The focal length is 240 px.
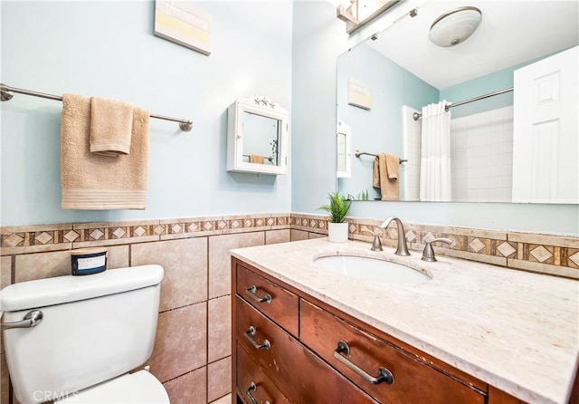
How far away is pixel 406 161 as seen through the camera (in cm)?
103

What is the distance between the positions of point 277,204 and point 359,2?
44.7 inches

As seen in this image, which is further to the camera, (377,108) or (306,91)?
(306,91)

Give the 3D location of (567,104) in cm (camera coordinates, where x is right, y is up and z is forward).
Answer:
(76, 26, 66)

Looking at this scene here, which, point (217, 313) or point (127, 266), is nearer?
point (127, 266)

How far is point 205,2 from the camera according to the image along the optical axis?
1.26m

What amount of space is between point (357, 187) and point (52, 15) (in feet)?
4.65

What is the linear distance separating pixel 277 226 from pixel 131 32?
119 centimetres

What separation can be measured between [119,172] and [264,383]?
0.93 metres

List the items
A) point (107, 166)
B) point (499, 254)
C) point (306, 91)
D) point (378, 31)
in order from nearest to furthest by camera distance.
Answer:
point (499, 254)
point (107, 166)
point (378, 31)
point (306, 91)

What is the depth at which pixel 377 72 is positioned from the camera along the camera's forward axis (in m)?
1.16

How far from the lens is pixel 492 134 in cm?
79

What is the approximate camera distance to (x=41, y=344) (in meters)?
0.75

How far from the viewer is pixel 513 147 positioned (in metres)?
0.75

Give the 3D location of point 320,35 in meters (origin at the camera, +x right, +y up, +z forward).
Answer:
(0.18, 0.98, 1.44)

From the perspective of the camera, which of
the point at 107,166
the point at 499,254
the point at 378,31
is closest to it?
the point at 499,254

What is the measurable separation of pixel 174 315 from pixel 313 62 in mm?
1583

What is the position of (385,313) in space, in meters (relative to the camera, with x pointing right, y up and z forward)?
(0.18, -0.21, 0.47)

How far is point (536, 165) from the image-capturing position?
710 mm

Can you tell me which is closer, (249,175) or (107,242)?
(107,242)

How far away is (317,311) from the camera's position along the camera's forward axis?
23.4 inches

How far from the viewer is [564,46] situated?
674 millimetres

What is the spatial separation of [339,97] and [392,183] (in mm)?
573
